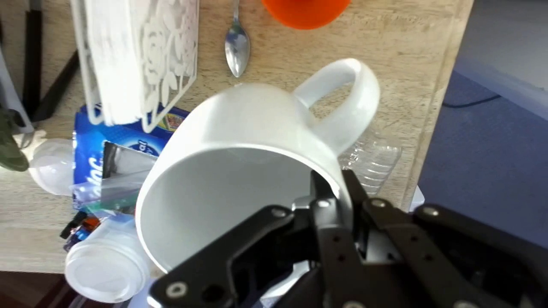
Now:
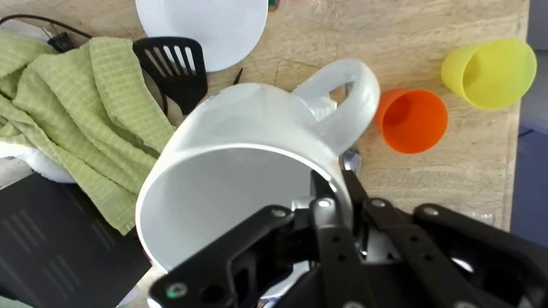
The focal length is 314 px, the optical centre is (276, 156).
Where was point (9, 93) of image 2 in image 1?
out of view
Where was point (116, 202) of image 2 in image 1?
out of view
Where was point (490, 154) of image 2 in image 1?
[412, 79]
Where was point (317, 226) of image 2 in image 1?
on the gripper
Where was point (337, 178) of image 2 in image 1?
moved
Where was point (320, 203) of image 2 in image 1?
moved
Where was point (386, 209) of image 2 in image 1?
on the gripper
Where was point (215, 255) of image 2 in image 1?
on the gripper
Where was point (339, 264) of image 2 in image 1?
on the gripper
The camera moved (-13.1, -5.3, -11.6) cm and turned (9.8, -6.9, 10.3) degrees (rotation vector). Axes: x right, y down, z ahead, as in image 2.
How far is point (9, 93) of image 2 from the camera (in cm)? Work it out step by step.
Match in image 1: out of view, so can't triangulate
Estimated depth ≈ 39.6 cm
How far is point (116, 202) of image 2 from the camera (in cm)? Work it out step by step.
Match in image 1: out of view, so can't triangulate
Estimated depth ≈ 46.9 cm
